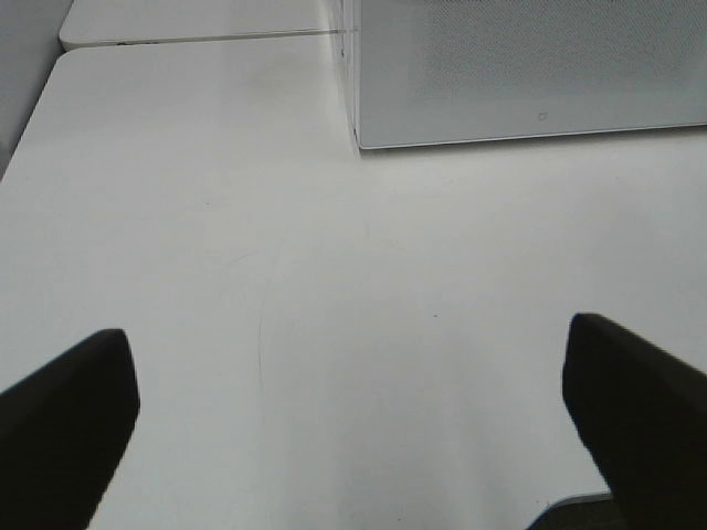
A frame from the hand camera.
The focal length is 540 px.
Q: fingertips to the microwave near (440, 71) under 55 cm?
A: Yes.
